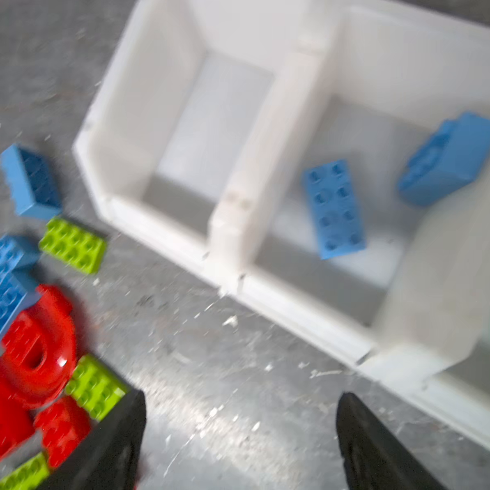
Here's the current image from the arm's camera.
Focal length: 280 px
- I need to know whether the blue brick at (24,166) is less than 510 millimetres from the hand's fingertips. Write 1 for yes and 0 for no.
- 1
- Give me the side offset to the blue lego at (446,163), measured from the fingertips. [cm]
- 11.1 centimetres to the right
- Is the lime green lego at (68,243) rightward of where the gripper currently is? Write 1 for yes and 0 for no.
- 0
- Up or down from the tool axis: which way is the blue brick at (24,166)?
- Up
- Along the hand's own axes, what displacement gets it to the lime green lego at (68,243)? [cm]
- 16.5 centimetres to the left, 3.0 centimetres down and 18.0 centimetres forward
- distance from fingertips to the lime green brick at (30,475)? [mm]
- Approximately 283 millimetres
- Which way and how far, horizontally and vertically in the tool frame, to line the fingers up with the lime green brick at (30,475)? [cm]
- 18.9 centimetres to the left and 19.7 centimetres down
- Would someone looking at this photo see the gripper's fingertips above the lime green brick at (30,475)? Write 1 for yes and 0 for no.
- 1
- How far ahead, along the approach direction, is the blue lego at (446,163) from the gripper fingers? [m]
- Approximately 0.087 metres
